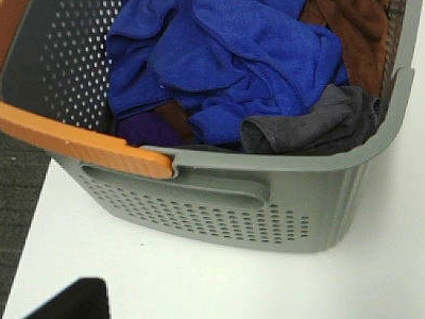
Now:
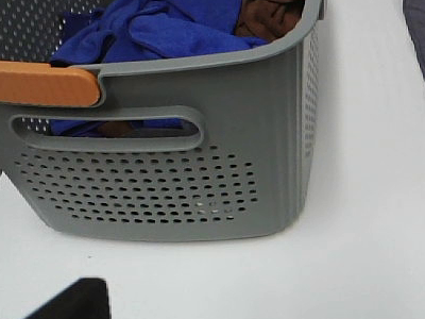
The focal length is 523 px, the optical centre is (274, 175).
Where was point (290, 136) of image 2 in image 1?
[351, 199]
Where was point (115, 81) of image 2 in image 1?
[188, 164]
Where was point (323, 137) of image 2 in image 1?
hidden
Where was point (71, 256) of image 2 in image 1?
[125, 242]
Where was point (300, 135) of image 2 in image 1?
[360, 192]
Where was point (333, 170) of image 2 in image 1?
[383, 186]
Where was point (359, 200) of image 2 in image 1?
[405, 226]
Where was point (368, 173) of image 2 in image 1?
[418, 196]
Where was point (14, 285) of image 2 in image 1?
[72, 264]
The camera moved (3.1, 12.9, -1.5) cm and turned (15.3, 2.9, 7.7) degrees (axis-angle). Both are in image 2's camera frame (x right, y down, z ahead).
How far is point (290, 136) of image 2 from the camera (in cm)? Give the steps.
Match in image 1: (351, 199)
Lens distortion: small
With the camera's turn undone = (351, 199) rotated by (-15.3, -2.9, -7.7) degrees = (339, 334)
Parallax in y = 334 - 136 = 198 px
Pixels from centre = 334 - 175 = 159 px
Depth = (focal length * move down - pixels from centre * move ahead) / parallax = (523 * 12.9 - 159 * (-1.5)) / 198 = (6746.7 - (-238.5)) / 198 = 6985.2 / 198 = 35.3 cm
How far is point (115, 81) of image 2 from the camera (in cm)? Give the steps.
Match in image 1: (188, 164)
Lens distortion: small
With the camera's turn undone = (188, 164) rotated by (-15.3, -2.9, -7.7) degrees = (166, 321)
Parallax in y = 321 - 81 = 240 px
Pixels from centre = 321 - 175 = 146 px
Depth = (focal length * move down - pixels from centre * move ahead) / parallax = (523 * 12.9 - 146 * (-1.5)) / 240 = (6746.7 - (-219)) / 240 = 6965.7 / 240 = 29.0 cm
